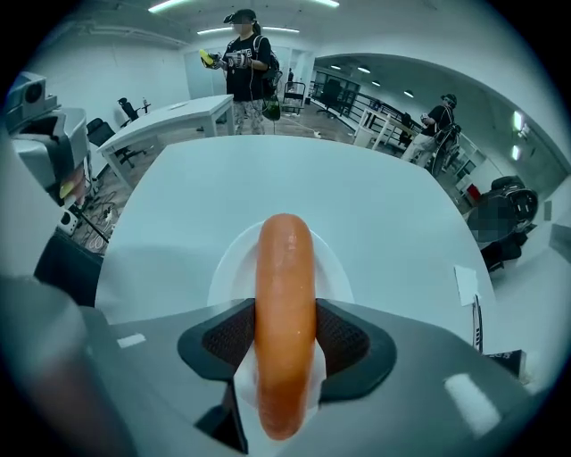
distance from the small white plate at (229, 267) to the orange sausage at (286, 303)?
They're about 7.5 cm apart.
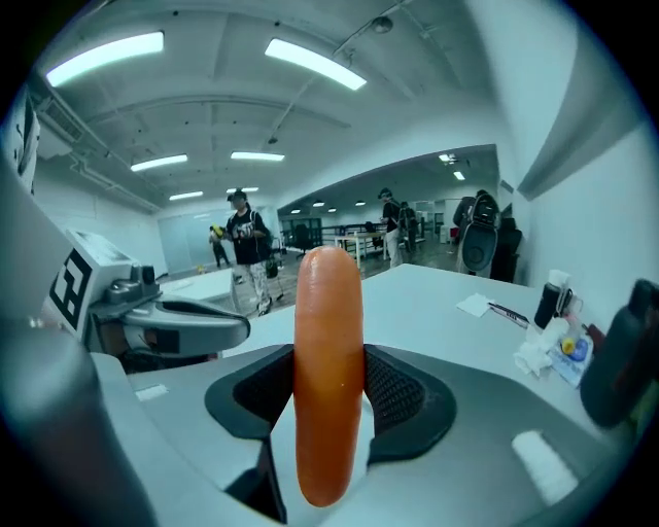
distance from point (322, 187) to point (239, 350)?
They're about 429.6 cm apart.
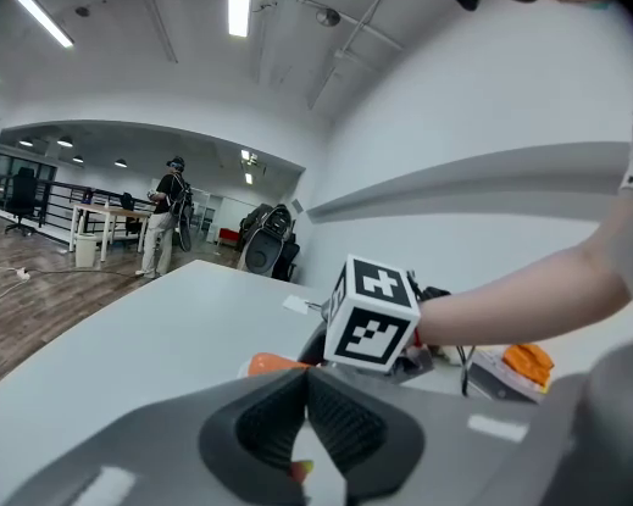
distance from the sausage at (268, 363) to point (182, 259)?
They're about 368.0 cm apart.
